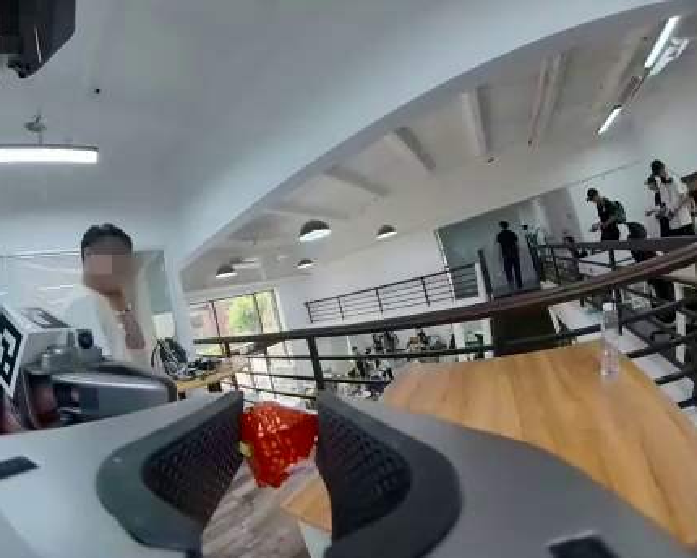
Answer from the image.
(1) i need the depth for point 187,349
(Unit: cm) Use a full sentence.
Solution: From where the picture was taken, point 187,349 is about 244.4 cm away.
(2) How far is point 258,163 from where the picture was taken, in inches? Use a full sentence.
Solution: Along the camera's viewing axis, point 258,163 is 67.1 in out.
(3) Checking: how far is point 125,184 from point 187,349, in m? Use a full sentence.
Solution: The real-world distance between point 125,184 and point 187,349 is approximately 2.201 m.
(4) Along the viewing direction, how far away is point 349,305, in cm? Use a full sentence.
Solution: The camera is separated from point 349,305 by 713.4 cm.
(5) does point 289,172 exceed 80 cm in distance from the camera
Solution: Yes.
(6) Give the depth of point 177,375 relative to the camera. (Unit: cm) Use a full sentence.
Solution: The distance between the lens and point 177,375 is 151.0 cm.
